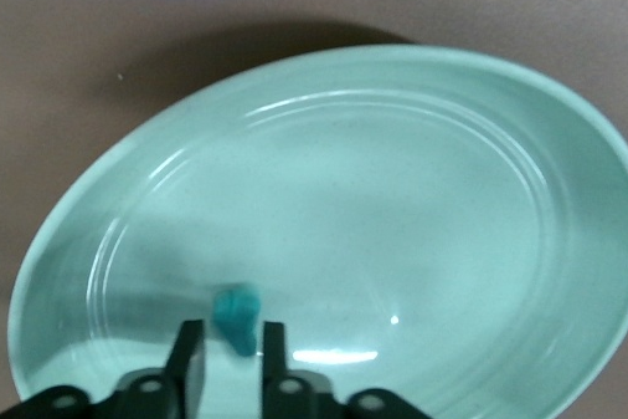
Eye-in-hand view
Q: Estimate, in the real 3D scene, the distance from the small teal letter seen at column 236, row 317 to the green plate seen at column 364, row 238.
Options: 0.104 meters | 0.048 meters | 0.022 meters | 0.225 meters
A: 0.048 meters
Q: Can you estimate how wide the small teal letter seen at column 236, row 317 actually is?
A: 0.015 meters
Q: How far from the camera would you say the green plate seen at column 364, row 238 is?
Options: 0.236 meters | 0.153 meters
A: 0.153 meters
